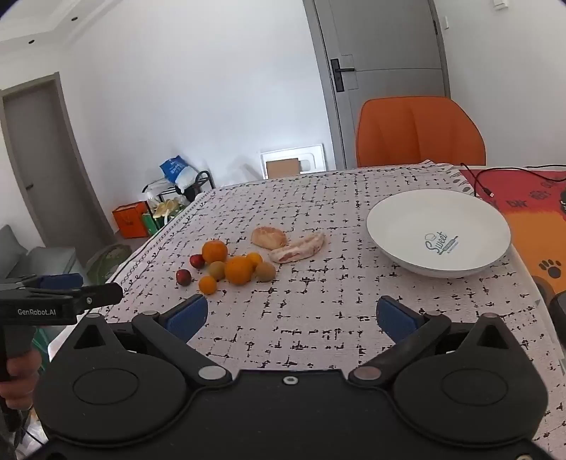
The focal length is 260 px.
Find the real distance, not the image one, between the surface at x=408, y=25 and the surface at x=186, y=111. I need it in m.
1.75 metres.
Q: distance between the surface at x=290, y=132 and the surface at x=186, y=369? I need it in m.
1.88 metres.
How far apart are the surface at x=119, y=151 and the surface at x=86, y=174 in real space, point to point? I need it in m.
0.50 metres.
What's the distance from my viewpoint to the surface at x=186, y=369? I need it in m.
0.06 metres.
